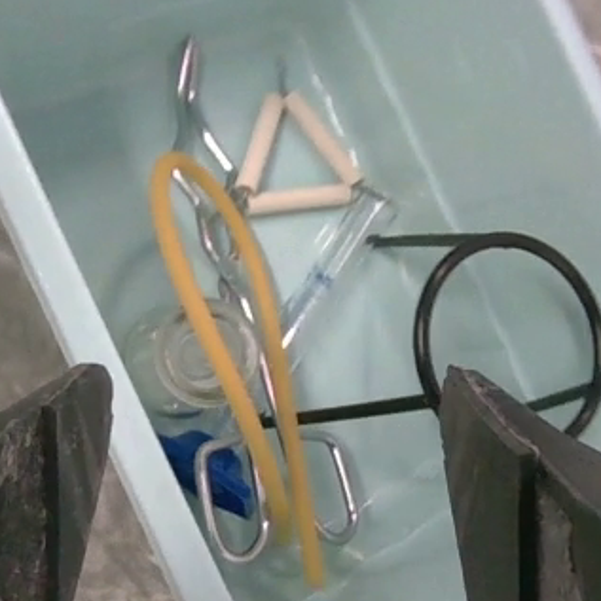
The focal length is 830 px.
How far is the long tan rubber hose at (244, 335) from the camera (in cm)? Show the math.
True size ≈ 14.8 cm
Endpoints: (168, 152), (312, 498)
Size in pixels = √((312 − 168)² + (498 − 152)²) = 375 px
Depth = focal length × true size ÷ size in pixels = 830 × 14.8 ÷ 375 = 32.8 cm
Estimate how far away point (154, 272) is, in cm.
37.5
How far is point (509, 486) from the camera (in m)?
0.100
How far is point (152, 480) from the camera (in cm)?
22.0
